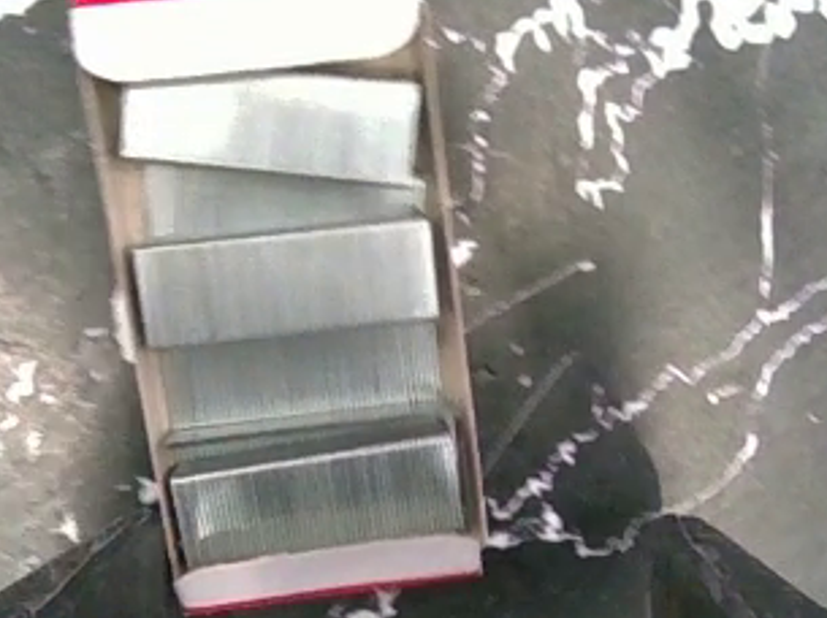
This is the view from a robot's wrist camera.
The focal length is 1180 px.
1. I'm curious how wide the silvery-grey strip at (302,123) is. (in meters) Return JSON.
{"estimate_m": 0.011}
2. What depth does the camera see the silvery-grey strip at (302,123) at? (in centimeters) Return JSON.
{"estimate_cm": 13.6}
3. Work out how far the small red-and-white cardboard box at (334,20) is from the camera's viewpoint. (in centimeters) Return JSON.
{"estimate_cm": 13.2}
